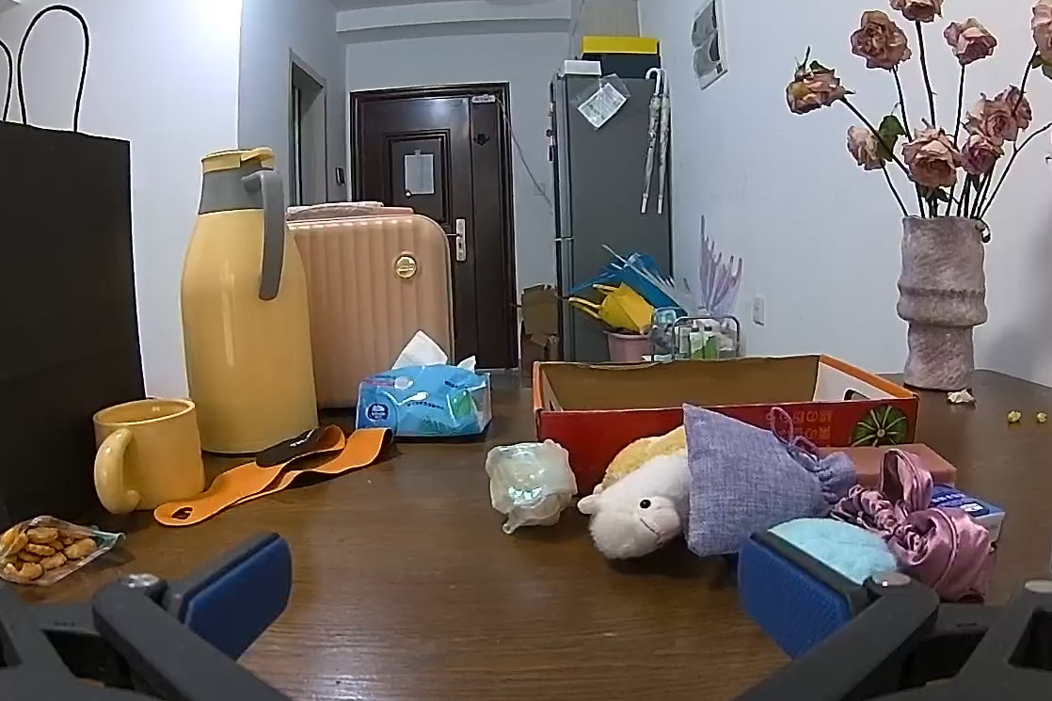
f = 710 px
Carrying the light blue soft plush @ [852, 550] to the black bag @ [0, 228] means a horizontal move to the left in the frame.
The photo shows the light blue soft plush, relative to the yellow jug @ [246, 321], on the right.
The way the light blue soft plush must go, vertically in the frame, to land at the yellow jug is up.
